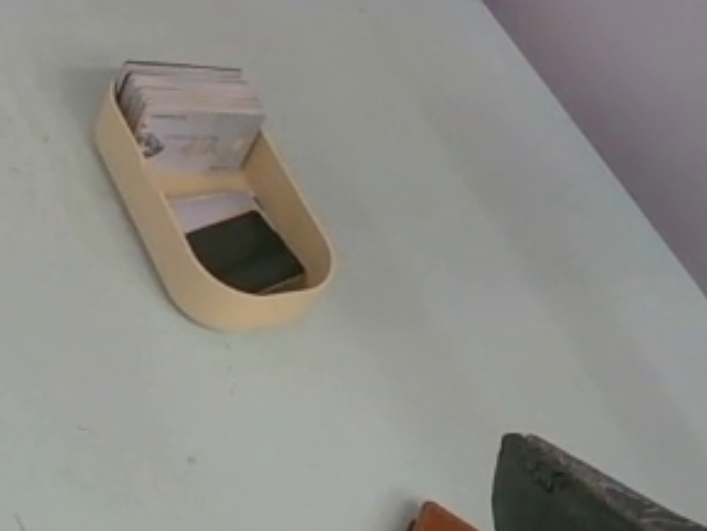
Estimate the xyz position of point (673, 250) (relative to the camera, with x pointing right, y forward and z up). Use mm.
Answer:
(285, 1011, 11)

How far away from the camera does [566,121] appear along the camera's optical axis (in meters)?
0.981

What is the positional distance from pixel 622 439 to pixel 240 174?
1.033ft

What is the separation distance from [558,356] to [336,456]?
224 millimetres

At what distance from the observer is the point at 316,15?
0.898 m

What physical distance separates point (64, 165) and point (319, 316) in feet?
0.611

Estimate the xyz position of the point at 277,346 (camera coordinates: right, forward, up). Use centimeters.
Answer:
(-4.8, 63.6, -4.9)

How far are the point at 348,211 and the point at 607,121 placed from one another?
39.7cm

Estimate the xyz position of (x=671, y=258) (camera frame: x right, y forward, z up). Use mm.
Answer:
(258, 920, 4)

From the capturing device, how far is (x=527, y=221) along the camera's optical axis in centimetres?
85.1

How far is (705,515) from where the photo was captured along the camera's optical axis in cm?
73.3

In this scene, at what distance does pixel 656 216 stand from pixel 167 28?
19.52 inches

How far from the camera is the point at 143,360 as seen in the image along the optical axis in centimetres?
57.8

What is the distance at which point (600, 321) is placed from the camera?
814mm

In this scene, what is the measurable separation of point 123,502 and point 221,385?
10.2 cm

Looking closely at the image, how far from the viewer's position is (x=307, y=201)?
67.2 centimetres

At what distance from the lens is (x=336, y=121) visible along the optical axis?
81.4cm

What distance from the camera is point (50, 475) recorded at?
0.504 m
